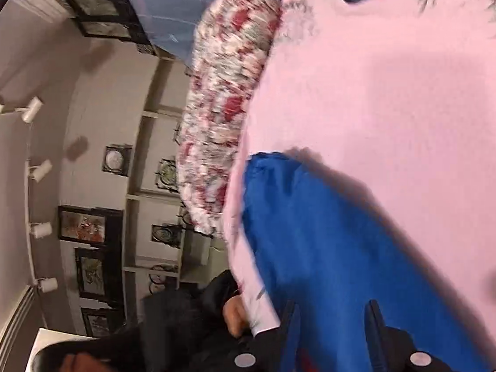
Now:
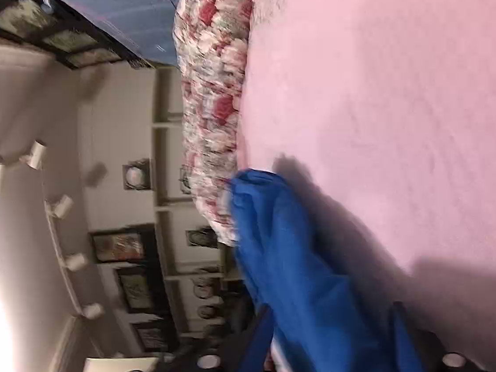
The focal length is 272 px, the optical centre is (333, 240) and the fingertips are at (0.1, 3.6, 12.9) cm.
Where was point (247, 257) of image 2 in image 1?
[255, 224]
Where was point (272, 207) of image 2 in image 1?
[292, 177]
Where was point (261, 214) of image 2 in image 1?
[281, 181]
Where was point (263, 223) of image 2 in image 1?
[283, 187]
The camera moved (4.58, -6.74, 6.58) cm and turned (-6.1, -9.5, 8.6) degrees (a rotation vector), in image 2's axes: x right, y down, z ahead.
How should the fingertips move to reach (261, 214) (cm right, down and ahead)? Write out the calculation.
In image 1: (281, 181)
Lens distortion: small
Corrected for the turn = (281, 181) rotated by (6.1, 9.5, -8.6) degrees = (315, 157)
Parallax in y = 157 - 214 = -57 px
Pixels from centre = 157 - 240 = -83 px
Depth = (focal length × move down - pixels from centre × move ahead) / parallax = (272 × (-6.74) - (-83) × 6.58) / (-57) = (-1833.28 - (-546.14)) / (-57) = -1287.14 / (-57) = 22.6 cm
Right of the camera ≈ -6.1 cm
Down from the camera ≈ -2.2 cm
Offset = (right, down, depth) - fingertips = (-6.1, -2.2, 22.6) - (0.1, 3.6, 12.9) = (-6.2, -5.8, 9.7) cm
Would closing now pinch that exact spot? no
